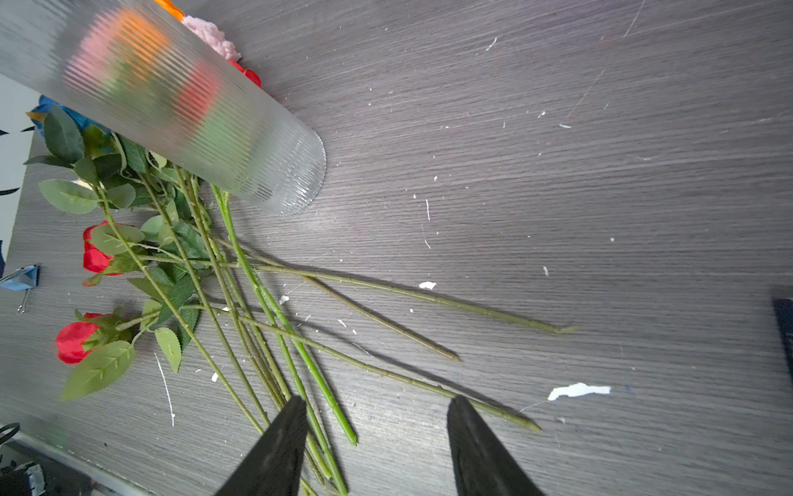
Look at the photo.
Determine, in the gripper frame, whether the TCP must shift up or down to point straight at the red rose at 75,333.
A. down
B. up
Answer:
A
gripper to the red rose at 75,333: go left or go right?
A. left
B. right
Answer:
A
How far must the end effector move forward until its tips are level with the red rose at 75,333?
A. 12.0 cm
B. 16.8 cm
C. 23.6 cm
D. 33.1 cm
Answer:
B
